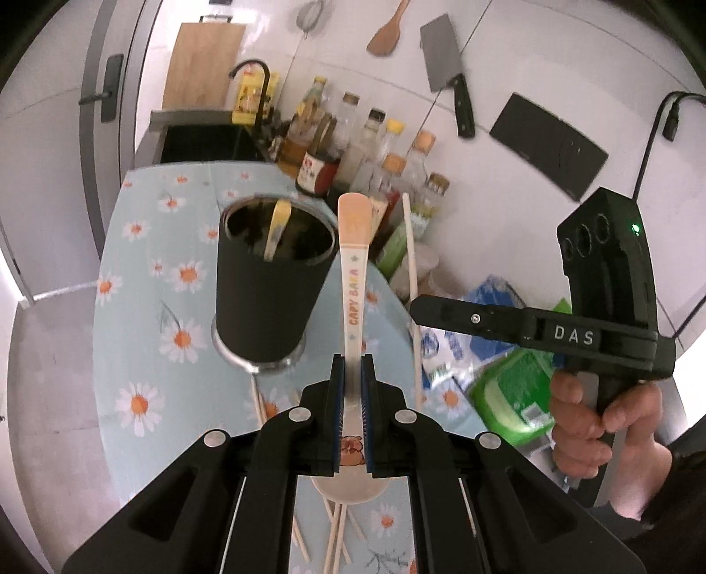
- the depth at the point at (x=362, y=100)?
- 21 inches
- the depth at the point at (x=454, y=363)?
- 15 inches
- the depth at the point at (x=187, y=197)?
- 17 inches
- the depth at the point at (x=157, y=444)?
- 7 inches
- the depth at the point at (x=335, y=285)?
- 17 inches
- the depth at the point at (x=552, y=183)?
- 11 inches
